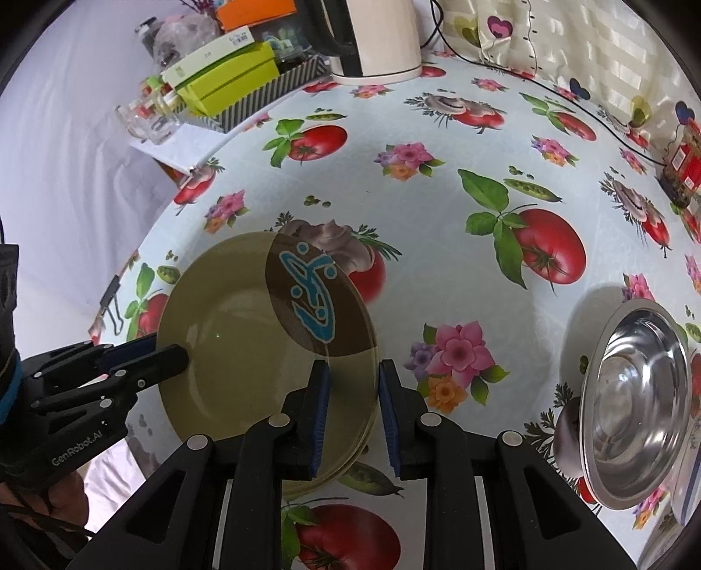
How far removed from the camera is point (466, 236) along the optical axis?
17.5 centimetres

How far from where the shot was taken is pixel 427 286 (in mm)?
167

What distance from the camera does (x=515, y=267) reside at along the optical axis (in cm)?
15.8

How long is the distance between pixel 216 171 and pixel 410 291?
0.278m

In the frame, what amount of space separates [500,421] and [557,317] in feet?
0.257

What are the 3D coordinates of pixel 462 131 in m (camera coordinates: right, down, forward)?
(0.116, -0.171, 0.221)

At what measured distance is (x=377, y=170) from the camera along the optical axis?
216mm

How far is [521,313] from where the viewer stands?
14.6 cm

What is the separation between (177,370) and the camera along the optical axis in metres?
0.138

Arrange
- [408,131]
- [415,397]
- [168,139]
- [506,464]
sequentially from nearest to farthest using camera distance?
[506,464] → [415,397] → [408,131] → [168,139]

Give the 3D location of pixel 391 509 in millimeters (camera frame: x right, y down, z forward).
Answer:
(24, 122, 119)

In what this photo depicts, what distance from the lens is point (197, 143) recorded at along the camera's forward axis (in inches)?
13.47

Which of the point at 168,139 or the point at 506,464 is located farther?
the point at 168,139

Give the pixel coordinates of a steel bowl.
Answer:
[635,403]

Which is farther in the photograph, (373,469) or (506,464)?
(373,469)

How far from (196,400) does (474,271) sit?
0.655 ft

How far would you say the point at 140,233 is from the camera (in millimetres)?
828

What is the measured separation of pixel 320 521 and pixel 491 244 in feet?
0.708
